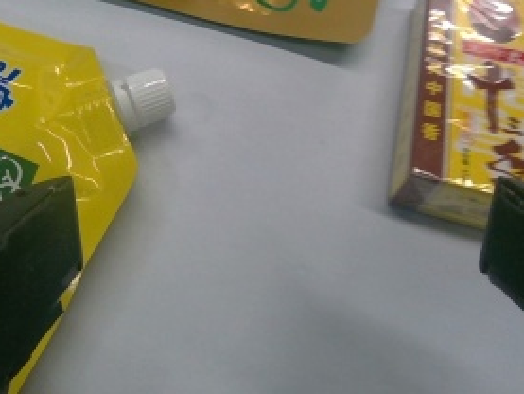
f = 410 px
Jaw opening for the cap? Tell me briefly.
22mm, roughly.
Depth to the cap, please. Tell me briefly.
Looks like 164mm.
